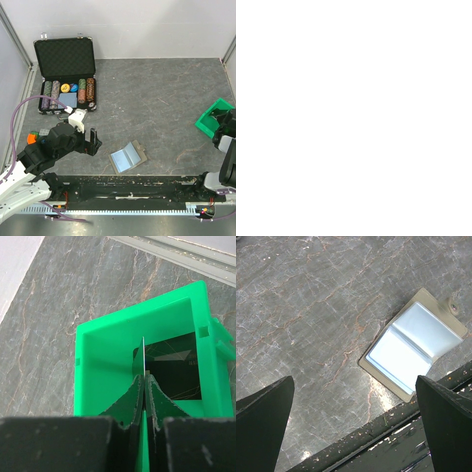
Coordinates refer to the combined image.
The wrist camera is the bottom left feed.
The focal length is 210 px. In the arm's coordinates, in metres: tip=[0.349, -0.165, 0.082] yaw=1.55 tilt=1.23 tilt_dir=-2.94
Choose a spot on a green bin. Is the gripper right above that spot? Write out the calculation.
Green bin: at (102, 346)
Going straight down, the gripper lands at: (178, 387)
Error right in the picture ≈ -0.055 m
Error up in the picture ≈ 0.036 m
Picture right, in the arm's axes = (cos(yaw), sin(yaw)) = (cos(1.55), sin(1.55)) = (0.021, 1.000)
Picture up, in the arm's axes = (-sin(yaw), cos(yaw)) = (-1.000, 0.021)
Move = error right × picture right + error up × picture up = -0.055 × (0.021, 1.000) + 0.036 × (-1.000, 0.021) = (-0.037, -0.054) m
New position = tip + move = (0.349, -0.165) + (-0.037, -0.054) = (0.312, -0.219) m
Distance to move = √((-0.037)² + (-0.054)²) = 0.065 m
Lined up (within 0.02 m)? 0.065 ≥ 0.02, so no
